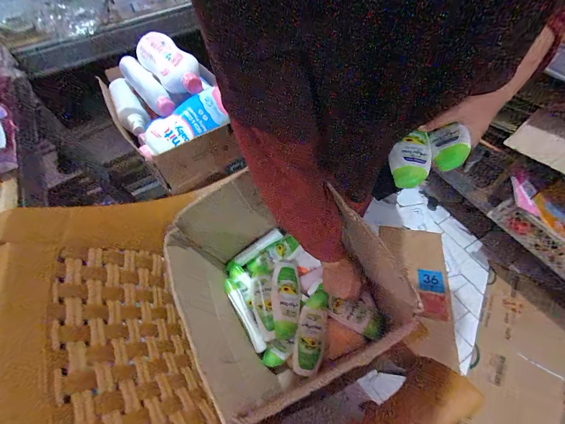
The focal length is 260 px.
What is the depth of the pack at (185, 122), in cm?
55.3
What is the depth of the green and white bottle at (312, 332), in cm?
57.2
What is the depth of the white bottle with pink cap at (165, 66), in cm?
57.8
